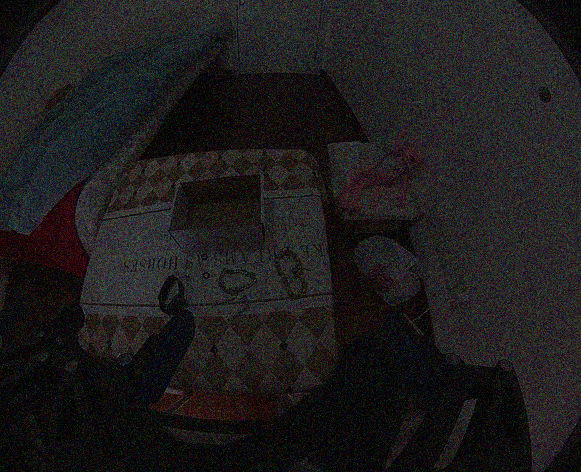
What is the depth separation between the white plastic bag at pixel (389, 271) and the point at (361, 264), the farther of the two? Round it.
12 centimetres
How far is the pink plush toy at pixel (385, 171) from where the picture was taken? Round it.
83 centimetres
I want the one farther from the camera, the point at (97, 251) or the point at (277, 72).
The point at (277, 72)
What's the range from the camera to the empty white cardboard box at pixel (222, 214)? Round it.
47 centimetres
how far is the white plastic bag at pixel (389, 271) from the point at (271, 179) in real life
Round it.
49 centimetres
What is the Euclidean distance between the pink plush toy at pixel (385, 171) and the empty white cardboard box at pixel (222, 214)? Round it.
70 centimetres
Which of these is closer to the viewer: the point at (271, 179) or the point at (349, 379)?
The point at (349, 379)
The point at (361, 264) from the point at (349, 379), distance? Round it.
58 centimetres
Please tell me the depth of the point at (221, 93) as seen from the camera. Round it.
161 centimetres
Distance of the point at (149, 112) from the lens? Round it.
64 centimetres
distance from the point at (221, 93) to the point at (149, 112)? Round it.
128 centimetres
